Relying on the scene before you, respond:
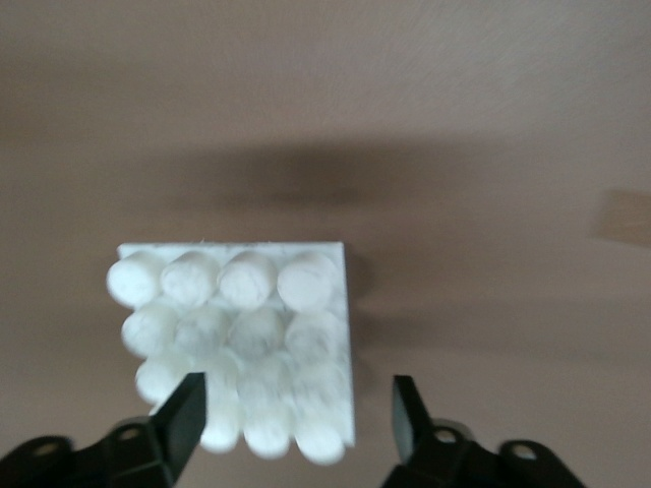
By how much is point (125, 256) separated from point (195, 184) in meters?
0.060

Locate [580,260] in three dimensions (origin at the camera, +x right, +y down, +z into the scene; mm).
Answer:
(113, 7, 175)

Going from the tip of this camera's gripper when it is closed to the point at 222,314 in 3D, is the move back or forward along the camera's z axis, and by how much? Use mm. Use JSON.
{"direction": "forward", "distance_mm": 33}

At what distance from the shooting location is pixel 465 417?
0.213 metres

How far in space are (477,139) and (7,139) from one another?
241 mm

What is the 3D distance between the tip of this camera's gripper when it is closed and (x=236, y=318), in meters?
0.055

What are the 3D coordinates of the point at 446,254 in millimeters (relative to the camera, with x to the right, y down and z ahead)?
(56, 4, 185)

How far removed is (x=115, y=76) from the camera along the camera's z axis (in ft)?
0.619

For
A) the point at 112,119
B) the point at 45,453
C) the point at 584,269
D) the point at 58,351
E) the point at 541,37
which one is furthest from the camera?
the point at 58,351

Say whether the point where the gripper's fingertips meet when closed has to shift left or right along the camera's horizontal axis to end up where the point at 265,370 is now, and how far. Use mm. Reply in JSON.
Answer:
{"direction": "left", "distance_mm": 19}

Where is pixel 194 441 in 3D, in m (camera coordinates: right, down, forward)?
(-0.048, 0.071, 0.141)

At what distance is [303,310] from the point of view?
0.181 metres

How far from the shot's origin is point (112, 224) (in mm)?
216

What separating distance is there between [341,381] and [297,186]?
100 millimetres

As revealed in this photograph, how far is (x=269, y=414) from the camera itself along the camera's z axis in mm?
194

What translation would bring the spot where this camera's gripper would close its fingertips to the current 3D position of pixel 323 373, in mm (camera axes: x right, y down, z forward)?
(9, 2, 25)

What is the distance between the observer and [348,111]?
174 millimetres

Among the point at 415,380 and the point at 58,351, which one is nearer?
the point at 415,380

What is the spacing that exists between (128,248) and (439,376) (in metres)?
0.182

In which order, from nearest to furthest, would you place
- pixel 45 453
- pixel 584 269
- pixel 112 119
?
pixel 45 453, pixel 584 269, pixel 112 119

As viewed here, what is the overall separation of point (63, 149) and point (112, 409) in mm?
169

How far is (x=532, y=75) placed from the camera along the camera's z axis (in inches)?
6.11

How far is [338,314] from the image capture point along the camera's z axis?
0.640 ft

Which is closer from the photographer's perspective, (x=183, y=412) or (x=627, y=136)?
(x=183, y=412)

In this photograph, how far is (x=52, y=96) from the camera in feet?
0.650

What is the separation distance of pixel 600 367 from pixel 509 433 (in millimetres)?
59
